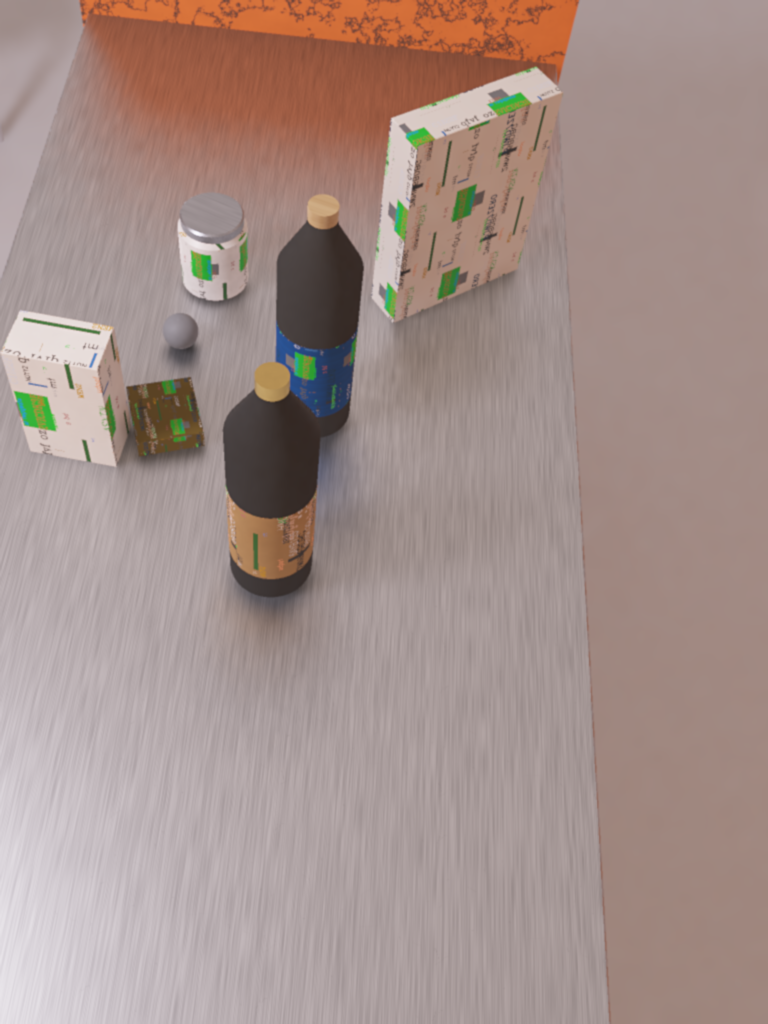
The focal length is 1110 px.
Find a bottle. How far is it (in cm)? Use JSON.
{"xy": [271, 485], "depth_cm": 99.5}
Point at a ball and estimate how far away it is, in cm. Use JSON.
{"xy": [180, 330], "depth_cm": 131.1}
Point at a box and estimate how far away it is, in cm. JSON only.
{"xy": [165, 416], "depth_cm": 125.6}
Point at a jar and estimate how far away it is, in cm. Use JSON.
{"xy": [213, 246], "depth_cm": 131.2}
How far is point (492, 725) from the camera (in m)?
1.115
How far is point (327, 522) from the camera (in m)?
1.228
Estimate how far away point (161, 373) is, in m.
1.321
